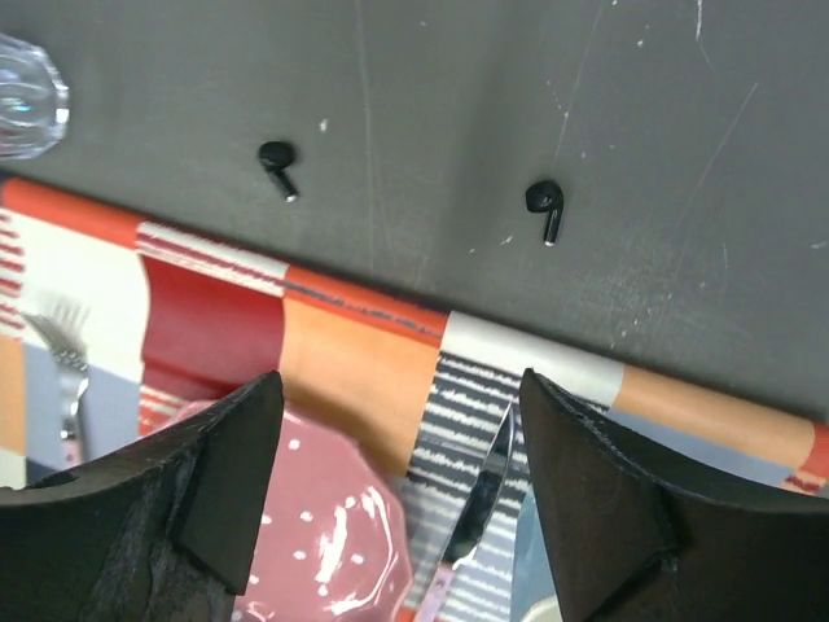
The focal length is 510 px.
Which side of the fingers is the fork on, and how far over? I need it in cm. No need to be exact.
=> left: 23
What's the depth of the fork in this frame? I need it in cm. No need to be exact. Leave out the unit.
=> 33
